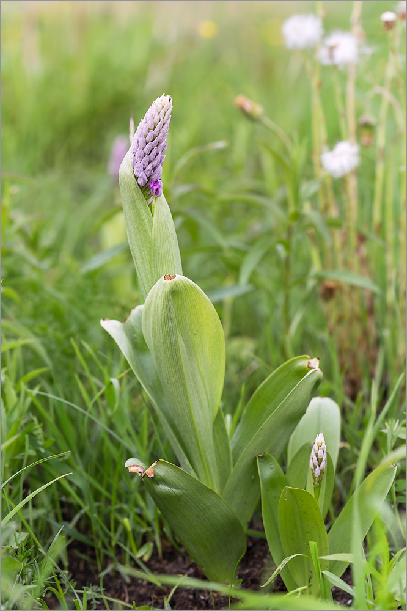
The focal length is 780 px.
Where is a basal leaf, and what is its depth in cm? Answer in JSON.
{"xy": [188, 365], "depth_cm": 41.3}
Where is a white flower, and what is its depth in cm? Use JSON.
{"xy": [302, 31], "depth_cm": 61.4}
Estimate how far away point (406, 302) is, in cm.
59.0
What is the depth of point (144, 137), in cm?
38.3
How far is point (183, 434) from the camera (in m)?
0.435
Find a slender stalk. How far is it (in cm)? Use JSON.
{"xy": [381, 148], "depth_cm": 60.3}
